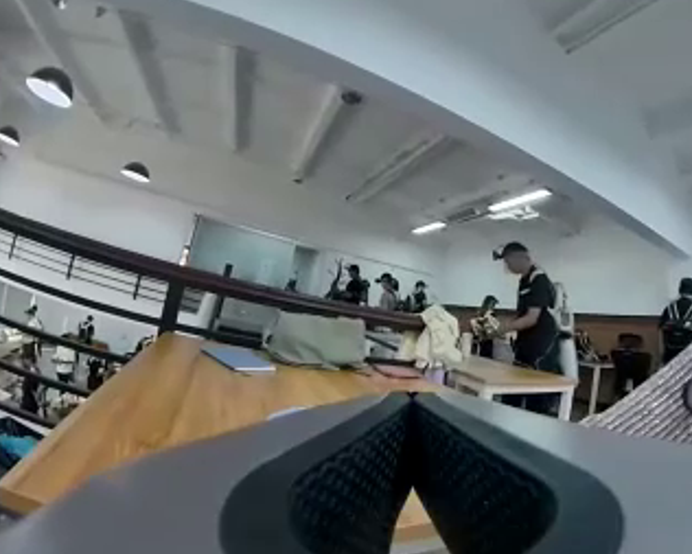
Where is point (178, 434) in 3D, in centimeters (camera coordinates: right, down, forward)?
(-25.1, 23.3, 46.5)

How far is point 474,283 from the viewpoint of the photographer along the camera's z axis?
545.9cm

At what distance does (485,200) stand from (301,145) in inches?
126.26

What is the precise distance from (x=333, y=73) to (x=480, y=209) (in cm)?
406.7

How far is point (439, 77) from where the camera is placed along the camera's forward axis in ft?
5.253

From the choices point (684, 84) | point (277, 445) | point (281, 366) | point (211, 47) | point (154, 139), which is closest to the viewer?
point (277, 445)

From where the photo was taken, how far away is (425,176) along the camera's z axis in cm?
515.9

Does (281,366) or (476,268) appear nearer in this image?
(281,366)

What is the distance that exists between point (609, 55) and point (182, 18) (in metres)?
3.302

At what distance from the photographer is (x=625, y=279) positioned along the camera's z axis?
137.97 inches

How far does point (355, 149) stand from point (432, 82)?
3.594 metres

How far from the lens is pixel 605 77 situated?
2.166 metres

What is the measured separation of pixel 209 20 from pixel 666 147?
4.693 meters

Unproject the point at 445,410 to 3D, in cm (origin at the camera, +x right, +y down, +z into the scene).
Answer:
(2.9, 4.1, 9.5)

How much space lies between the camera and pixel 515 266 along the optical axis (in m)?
2.480

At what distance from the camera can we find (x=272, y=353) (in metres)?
1.102

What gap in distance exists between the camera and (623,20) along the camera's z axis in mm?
1450

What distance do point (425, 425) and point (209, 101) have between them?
548.9cm

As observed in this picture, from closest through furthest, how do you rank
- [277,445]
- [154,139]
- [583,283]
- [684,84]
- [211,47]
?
[277,445]
[684,84]
[211,47]
[583,283]
[154,139]

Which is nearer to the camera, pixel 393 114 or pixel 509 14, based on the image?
pixel 509 14

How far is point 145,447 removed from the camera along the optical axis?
40.4 centimetres

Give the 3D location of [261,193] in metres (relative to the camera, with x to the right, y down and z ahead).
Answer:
(-1.543, -1.463, 5.866)

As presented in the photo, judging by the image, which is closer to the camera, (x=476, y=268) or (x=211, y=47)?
(x=211, y=47)
